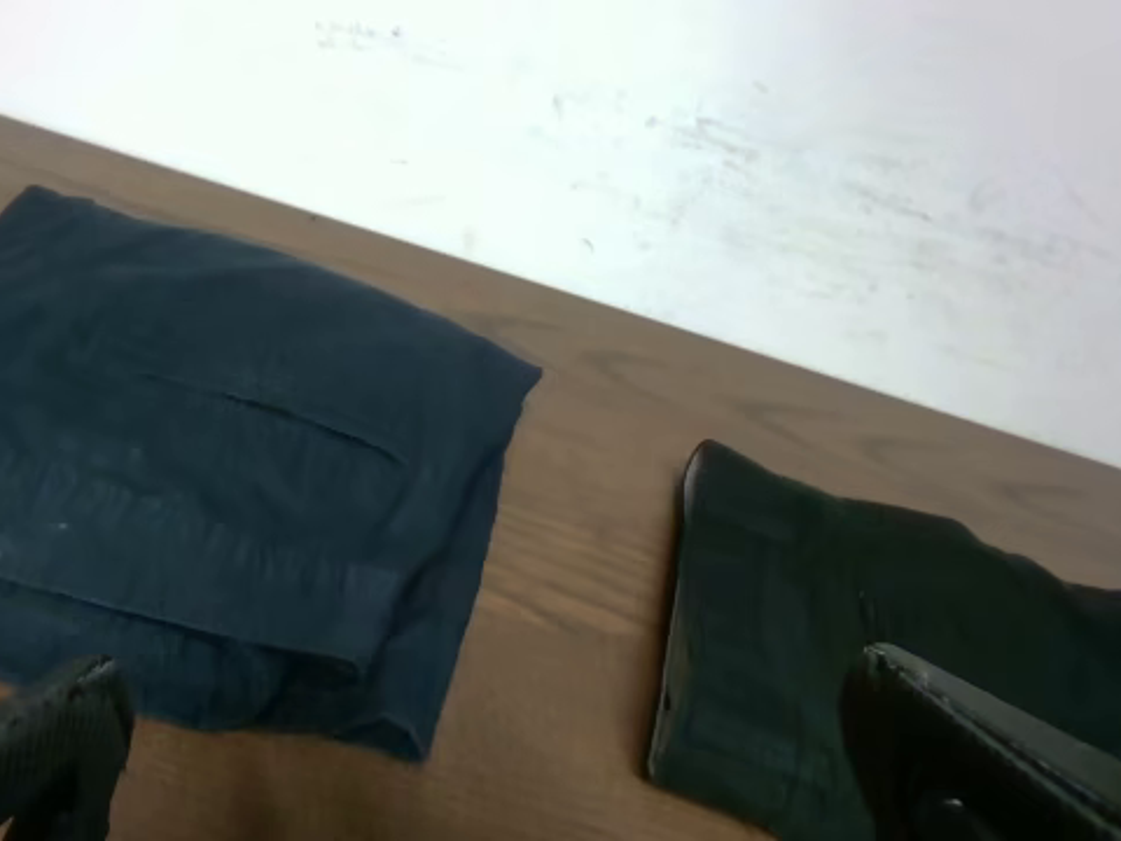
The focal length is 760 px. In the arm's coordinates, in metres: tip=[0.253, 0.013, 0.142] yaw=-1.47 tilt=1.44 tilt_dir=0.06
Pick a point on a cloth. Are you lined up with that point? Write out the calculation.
Cloth: pixel (818, 573)
Spot straight below the gripper: below the picture
Error right in the picture: about 0.203 m
Error up in the picture: about 0.200 m
Picture right, in the arm's axes = (cos(yaw), sin(yaw)) = (cos(-1.47), sin(-1.47)) = (0.101, -0.995)
Picture up, in the arm's axes = (-sin(yaw), cos(yaw)) = (0.995, 0.101)
Move = error right * picture right + error up * picture up = 0.203 * (0.101, -0.995) + 0.200 * (0.995, 0.101) = (0.220, -0.182) m
Goal = tip + move = (0.253, 0.013) + (0.220, -0.182) = (0.473, -0.169) m
Length of the move = sqrt(0.220^2 + (-0.182)^2) = 0.286 m
Lined up (within 0.02 m)? 0.286 >= 0.02, so no
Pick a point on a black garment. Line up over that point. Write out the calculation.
Black garment: pixel (122, 442)
Spot straight below the gripper: below the picture
Error right in the picture: about -0.104 m
Error up in the picture: about 0.159 m
Picture right, in the arm's axes = (cos(yaw), sin(yaw)) = (cos(-1.47), sin(-1.47)) = (0.101, -0.995)
Picture up, in the arm's axes = (-sin(yaw), cos(yaw)) = (0.995, 0.101)
Move = error right * picture right + error up * picture up = -0.104 * (0.101, -0.995) + 0.159 * (0.995, 0.101) = (0.148, 0.120) m
Goal = tip + move = (0.253, 0.013) + (0.148, 0.120) = (0.401, 0.133) m
Length of the move = sqrt(0.148^2 + 0.120^2) = 0.191 m
Lined up already (within 0.02 m)? 0.191 >= 0.02, so no
